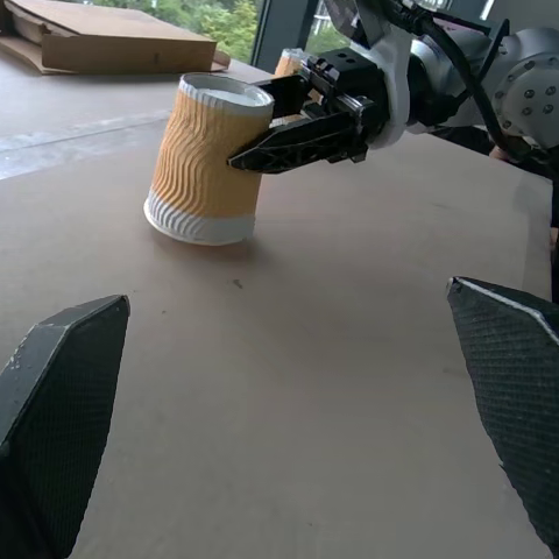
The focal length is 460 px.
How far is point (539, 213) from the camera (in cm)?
52.0
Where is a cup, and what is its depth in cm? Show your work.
Location: (202, 203)
Edge pixels: (195, 242), (221, 77)
Size in pixels = √((221 − 195)² + (242 − 77)²) = 167 px
Physical size ≈ 10.2 cm
Distance from the camera = focal length × physical size ÷ size in pixels = 460 × 10.2 ÷ 167 = 28.1 cm
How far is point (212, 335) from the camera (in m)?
0.22
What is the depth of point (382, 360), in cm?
23.9
